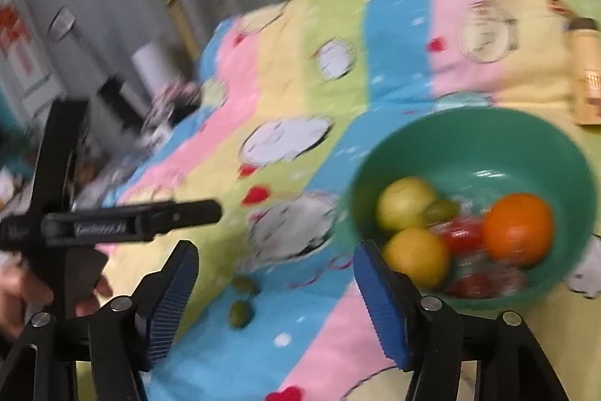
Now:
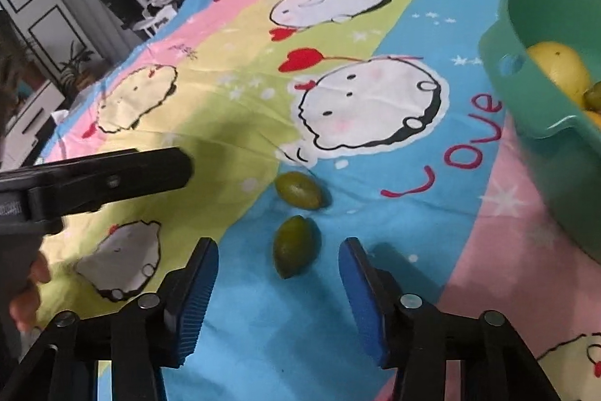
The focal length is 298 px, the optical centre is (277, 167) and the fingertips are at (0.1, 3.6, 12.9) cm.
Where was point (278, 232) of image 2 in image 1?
[231, 307]
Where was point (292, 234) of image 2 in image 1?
[238, 309]
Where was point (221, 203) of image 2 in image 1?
[203, 289]
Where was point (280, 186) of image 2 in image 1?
[234, 283]
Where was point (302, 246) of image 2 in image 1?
[243, 316]
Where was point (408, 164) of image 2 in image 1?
[307, 268]
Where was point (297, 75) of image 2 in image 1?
[252, 208]
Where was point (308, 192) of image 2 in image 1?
[249, 286]
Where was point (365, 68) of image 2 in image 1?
[295, 204]
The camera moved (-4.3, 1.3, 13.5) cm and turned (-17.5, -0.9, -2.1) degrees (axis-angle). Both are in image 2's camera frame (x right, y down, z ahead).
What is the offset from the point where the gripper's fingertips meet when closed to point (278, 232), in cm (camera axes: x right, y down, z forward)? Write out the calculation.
Same point in image 1: (231, 307)
Lens distortion: too large to triangulate
Depth by eye ≈ 14.7 cm
Right of the camera = (x − centre x) × depth ÷ focal length = (278 − 277) × 14.7 ÷ 298 = 0.0 cm
Down from the camera = (y − centre y) × depth ÷ focal length = (232 − 167) × 14.7 ÷ 298 = 3.2 cm
From the fingertips = (right, down, depth) − fingertips = (0.0, 3.2, 14.7) − (0.1, 3.6, 12.9) = (-0.1, -0.4, 1.8) cm
Between the fingers? no
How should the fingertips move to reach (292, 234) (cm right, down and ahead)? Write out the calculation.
Same point in image 1: (238, 309)
Lens distortion: too large to triangulate
Depth by eye ≈ 14.2 cm
Right of the camera = (x − centre x) × depth ÷ focal length = (292 − 277) × 14.2 ÷ 298 = 0.7 cm
Down from the camera = (y − centre y) × depth ÷ focal length = (234 − 167) × 14.2 ÷ 298 = 3.2 cm
From the fingertips = (right, down, depth) − fingertips = (0.7, 3.2, 14.2) − (0.1, 3.6, 12.9) = (0.6, -0.4, 1.3) cm
Between the fingers? maybe
